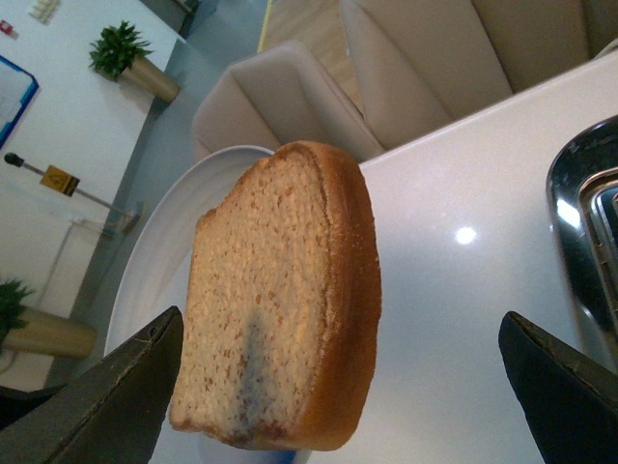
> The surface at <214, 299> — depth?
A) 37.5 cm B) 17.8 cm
B
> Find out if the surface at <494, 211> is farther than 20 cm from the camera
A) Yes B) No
A
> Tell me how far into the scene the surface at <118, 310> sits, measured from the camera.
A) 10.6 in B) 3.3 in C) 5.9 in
A
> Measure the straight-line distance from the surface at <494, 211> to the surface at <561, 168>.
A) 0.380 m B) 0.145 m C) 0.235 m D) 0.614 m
C
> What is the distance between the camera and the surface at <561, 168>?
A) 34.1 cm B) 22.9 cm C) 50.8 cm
B
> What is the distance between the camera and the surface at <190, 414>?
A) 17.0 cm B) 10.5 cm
A
